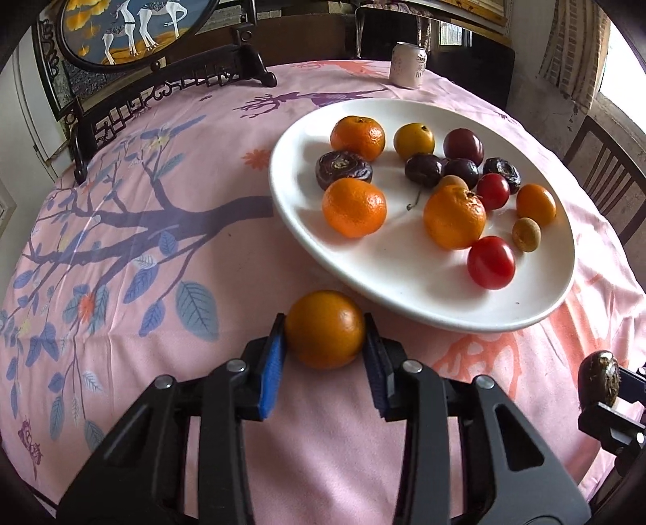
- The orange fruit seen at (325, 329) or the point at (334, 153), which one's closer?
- The orange fruit seen at (325, 329).
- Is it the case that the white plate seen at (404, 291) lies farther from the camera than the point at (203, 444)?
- Yes.
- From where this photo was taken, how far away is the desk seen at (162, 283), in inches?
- Approx. 5.5in.
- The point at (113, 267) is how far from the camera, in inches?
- Approx. 5.8in.
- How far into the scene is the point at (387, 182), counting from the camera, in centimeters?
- Approx. 18.4cm.
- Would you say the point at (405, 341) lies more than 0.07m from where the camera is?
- Yes.
